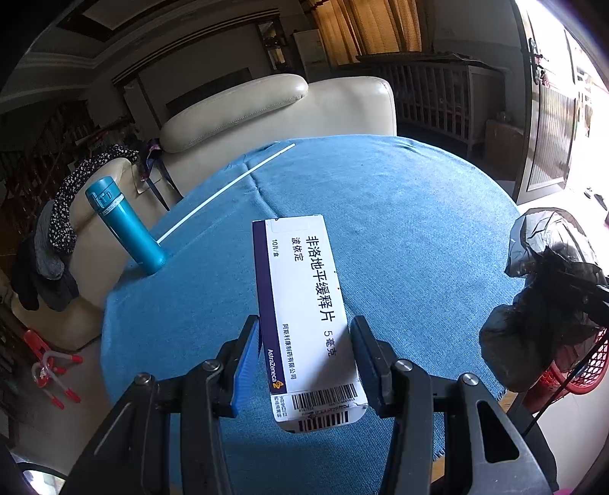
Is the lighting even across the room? No, the doorway on the right is very bright and washed out, while much of the background is dim.
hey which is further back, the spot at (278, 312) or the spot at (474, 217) The spot at (474, 217).
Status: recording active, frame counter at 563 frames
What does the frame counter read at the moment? The frame counter reads 563 frames.
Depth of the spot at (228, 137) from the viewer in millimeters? About 659 mm.
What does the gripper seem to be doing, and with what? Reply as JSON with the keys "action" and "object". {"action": "holding between its jaws", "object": "white and purple medicine box"}
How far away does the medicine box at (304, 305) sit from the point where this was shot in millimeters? About 119 mm.
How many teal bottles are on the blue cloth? One
